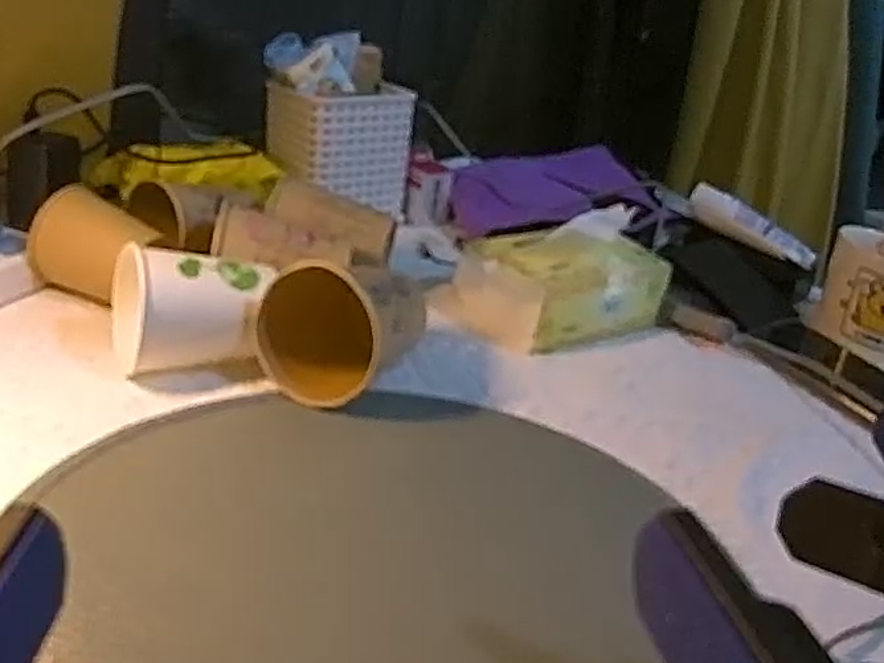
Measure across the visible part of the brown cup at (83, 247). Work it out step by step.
Real size ≈ 6.3 cm
Edges: (60, 287), (111, 203)
Apparent size = sqrt((111 - 60)^2 + (287 - 203)^2) = 98 px
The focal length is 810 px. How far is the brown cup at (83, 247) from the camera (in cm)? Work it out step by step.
Distance from the camera = focal length * real size / apparent size = 810 * 6.3 / 98 = 52.1 cm
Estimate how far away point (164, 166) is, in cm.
59.0
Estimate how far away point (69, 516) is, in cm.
31.2
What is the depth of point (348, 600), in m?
0.287
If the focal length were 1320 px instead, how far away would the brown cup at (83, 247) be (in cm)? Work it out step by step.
Distance from the camera = focal length * real size / apparent size = 1320 * 6.3 / 98 = 84.9 cm
